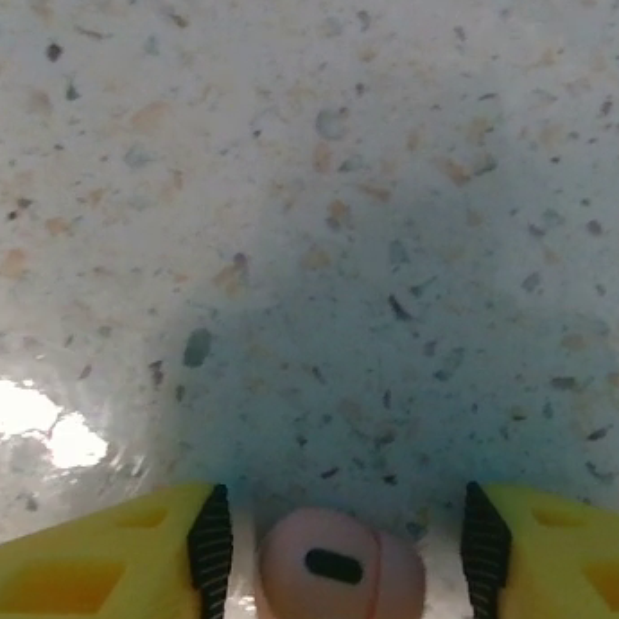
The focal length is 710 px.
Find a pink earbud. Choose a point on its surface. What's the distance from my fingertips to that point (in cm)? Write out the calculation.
Where the fingertips would meet: pixel (346, 515), depth: about 9.3 cm
Pink earbud: pixel (336, 578), depth: about 8.3 cm
Forward = object depth - fingertip depth = 8.3 - 9.3 = -1.0 cm
Right of the fingertips: about -0.1 cm
Down from the fingertips: about 0.4 cm
Straight-line distance = sqrt(forward^2 + right^2 + down^2) = sqrt((-1.0)^2 + (-0.1)^2 + 0.4^2) = 1.1 cm
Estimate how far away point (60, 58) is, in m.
0.09
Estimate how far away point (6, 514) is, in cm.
9.8
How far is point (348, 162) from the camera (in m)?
0.09
